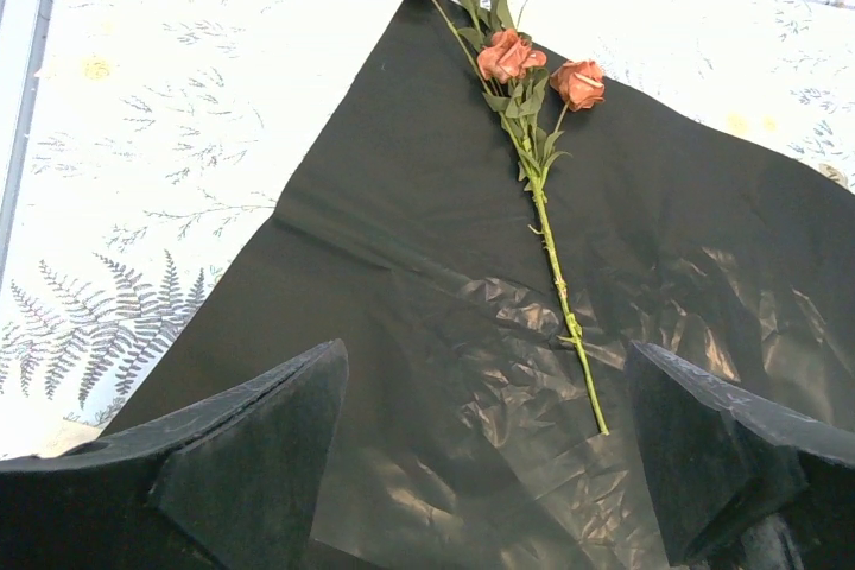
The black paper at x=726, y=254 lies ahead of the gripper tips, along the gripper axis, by 243 millimetres.
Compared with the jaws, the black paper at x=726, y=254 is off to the right.
